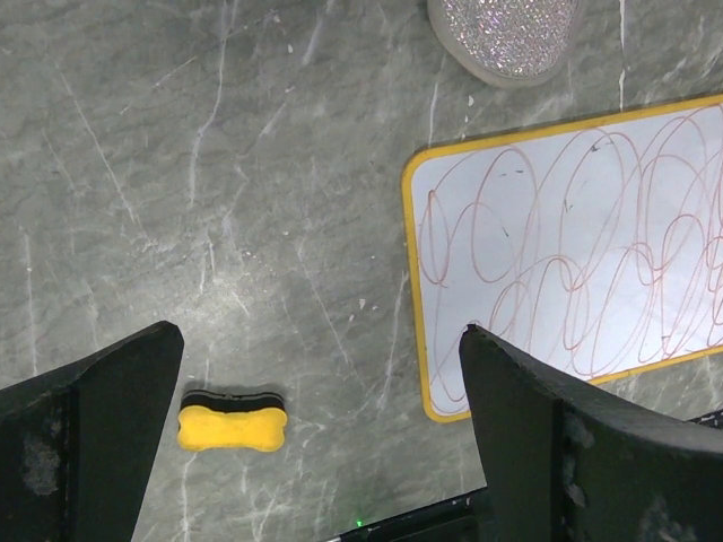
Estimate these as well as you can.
To be horizontally centred in the wrist-camera photo, does the yellow eraser sponge need to move right or left?
right
With the yellow eraser sponge as reference, answer right or left: where is the whiteboard at <600, 226> in the image?
right
Is a 4 in forward movement of the gripper going to overshoot the whiteboard at <600, 226> with the fingertips? Return a boolean.
false
